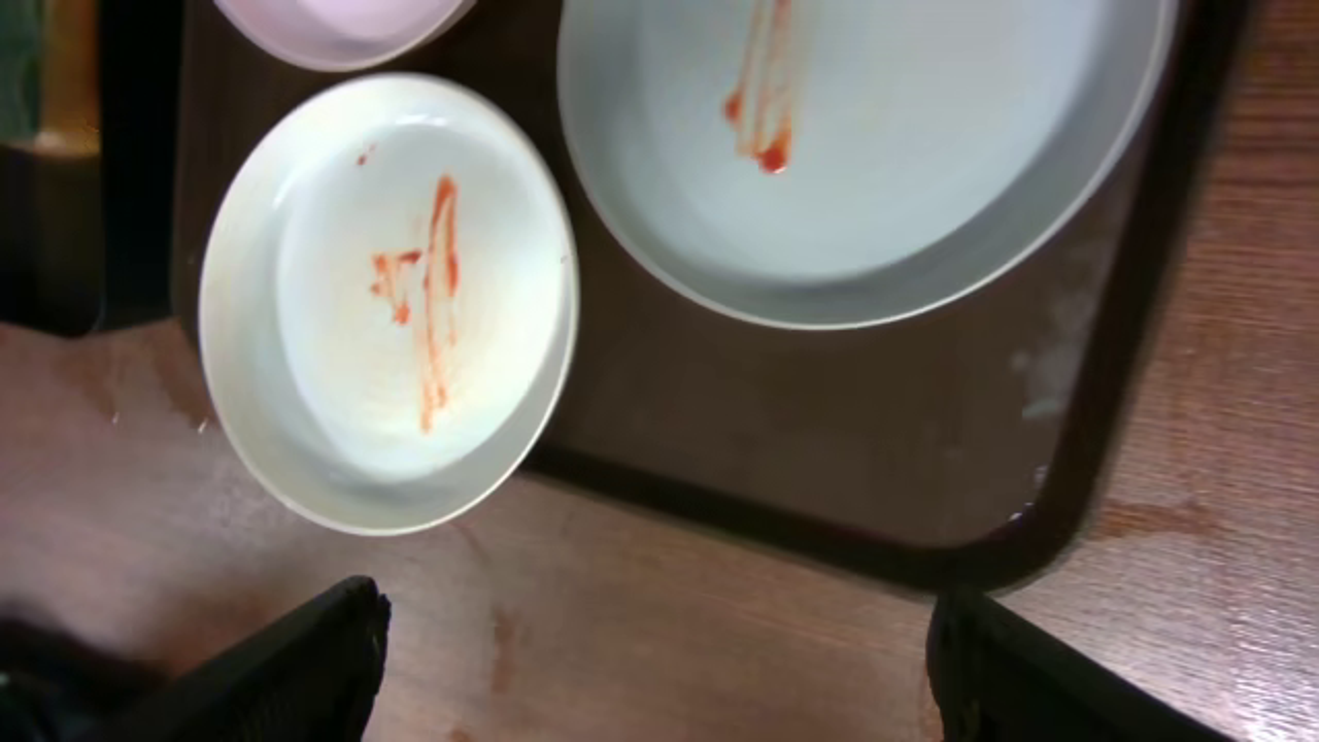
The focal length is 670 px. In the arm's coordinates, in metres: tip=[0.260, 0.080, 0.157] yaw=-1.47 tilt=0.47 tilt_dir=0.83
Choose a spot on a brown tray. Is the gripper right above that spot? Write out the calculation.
Brown tray: at (827, 464)
Where the gripper would land: (797, 424)
Gap right in the picture ≈ 0.012 m
Gap up in the picture ≈ -0.014 m
Picture right, in the arm's axes = (cos(yaw), sin(yaw)) = (cos(-1.47), sin(-1.47)) = (0.101, -0.995)
Picture up, in the arm's axes = (-sin(yaw), cos(yaw)) = (0.995, 0.101)
Move = gap right × picture right + gap up × picture up = 0.012 × (0.101, -0.995) + (-0.014) × (0.995, 0.101) = (-0.013, -0.013) m
Target = tip + move = (0.260, 0.080) + (-0.013, -0.013) = (0.247, 0.067) m
Length of the move = √((-0.013)² + (-0.013)²) = 0.018 m
Lined up (within 0.02 m)? 0.018 < 0.02, so yes
